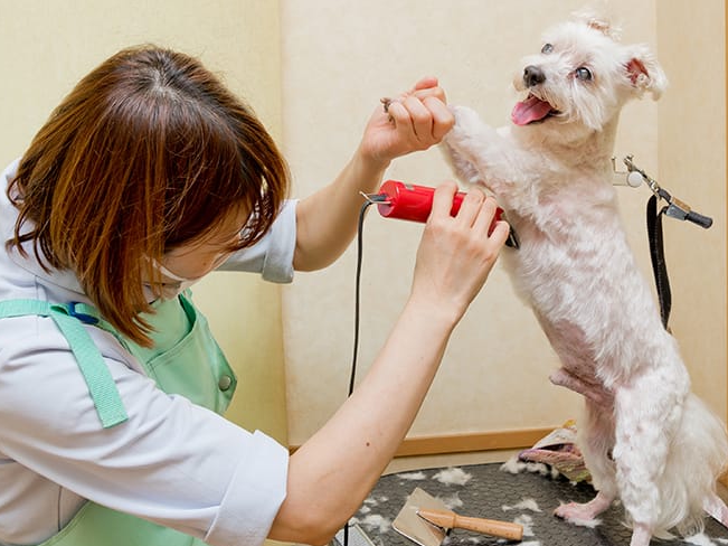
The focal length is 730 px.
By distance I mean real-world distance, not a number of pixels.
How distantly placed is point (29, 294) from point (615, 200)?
789mm

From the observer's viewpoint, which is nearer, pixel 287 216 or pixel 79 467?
pixel 79 467

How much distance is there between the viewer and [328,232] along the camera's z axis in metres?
1.15

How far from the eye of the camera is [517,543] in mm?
1166

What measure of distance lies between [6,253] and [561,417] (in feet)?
4.21

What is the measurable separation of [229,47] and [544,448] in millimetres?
988

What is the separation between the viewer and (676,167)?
1.56m

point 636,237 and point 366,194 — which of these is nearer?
point 366,194

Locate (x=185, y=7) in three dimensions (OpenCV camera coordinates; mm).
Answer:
(-338, -502, 1368)

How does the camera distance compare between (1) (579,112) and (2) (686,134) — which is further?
(2) (686,134)

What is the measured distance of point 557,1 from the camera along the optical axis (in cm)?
153

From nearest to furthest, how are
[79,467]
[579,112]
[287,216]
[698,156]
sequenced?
1. [79,467]
2. [579,112]
3. [287,216]
4. [698,156]

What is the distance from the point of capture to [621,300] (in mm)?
1040

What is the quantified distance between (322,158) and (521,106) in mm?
584

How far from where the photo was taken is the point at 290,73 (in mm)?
1472

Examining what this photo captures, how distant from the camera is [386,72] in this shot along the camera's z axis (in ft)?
4.91

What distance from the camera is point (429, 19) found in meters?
1.50

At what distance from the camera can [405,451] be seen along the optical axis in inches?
62.8

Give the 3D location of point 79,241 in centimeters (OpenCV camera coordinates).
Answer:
(-27, -3, 68)

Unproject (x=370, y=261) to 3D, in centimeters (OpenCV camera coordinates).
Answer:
(1, -3, 155)

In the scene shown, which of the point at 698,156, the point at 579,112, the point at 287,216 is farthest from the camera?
the point at 698,156

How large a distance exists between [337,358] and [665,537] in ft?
2.31

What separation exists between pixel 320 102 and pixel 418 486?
2.57 feet
